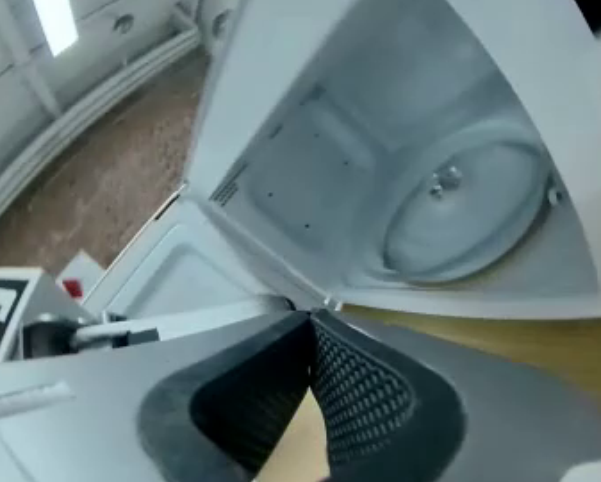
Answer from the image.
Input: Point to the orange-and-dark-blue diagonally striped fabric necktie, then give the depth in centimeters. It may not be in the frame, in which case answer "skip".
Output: skip
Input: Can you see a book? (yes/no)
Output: no
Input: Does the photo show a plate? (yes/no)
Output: yes
